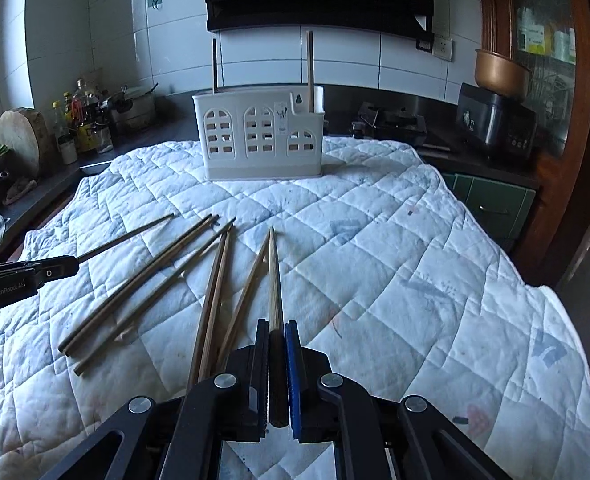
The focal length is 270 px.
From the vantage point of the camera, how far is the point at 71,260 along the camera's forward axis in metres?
0.18

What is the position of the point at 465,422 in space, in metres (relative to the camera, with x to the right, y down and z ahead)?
(0.125, 0.124, 0.133)

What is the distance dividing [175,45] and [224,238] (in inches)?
43.50

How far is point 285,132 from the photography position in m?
0.38

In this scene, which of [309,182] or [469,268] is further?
[309,182]

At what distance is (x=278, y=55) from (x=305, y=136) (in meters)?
0.81

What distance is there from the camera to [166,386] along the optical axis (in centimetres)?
15.7

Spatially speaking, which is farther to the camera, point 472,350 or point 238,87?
point 238,87

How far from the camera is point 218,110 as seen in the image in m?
0.36

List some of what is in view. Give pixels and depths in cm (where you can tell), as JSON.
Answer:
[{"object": "round wooden block", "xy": [22, 134]}, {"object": "black appliance", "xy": [496, 121]}, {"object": "holder", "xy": [260, 134], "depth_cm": 38.2}]

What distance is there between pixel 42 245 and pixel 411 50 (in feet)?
4.43

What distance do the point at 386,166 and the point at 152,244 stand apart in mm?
419

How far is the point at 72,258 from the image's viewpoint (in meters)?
0.18

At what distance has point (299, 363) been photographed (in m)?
0.08

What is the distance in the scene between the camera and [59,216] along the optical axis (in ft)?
1.20

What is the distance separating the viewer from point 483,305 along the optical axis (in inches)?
8.66

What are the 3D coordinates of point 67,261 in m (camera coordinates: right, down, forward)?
(-0.194, 0.015, 0.176)

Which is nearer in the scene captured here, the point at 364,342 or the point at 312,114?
the point at 364,342
